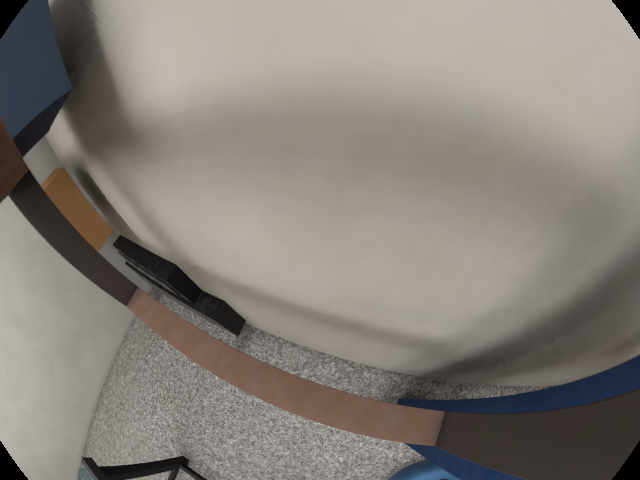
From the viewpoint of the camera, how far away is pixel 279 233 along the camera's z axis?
0.386 metres

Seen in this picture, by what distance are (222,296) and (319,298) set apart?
682mm

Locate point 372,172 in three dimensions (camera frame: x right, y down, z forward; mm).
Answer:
(55, -71, 229)

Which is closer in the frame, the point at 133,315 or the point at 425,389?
the point at 425,389

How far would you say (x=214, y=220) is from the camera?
435 millimetres

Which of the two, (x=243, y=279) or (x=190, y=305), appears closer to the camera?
(x=243, y=279)

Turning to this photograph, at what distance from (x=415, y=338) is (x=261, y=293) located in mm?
501

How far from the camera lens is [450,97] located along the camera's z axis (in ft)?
0.452

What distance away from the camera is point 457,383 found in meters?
1.061

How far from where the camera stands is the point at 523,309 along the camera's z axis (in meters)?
0.304

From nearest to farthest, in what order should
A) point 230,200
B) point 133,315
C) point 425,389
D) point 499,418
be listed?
1. point 499,418
2. point 230,200
3. point 425,389
4. point 133,315

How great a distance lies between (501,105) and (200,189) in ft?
1.438

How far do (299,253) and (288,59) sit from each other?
31.8cm

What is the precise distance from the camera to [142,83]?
20.3cm

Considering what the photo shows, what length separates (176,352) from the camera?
1.323m

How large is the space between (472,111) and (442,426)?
514 mm

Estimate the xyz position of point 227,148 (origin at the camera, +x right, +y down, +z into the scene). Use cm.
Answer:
(-12.2, -12.1, 26.8)

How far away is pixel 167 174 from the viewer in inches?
14.33

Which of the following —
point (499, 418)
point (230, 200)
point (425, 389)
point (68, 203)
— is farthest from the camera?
point (425, 389)

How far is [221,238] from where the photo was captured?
1.611 feet

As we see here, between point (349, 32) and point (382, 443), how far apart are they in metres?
1.590

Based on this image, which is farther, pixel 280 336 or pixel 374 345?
pixel 280 336

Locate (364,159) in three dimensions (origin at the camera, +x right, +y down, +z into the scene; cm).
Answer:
(4.5, -8.2, 21.9)
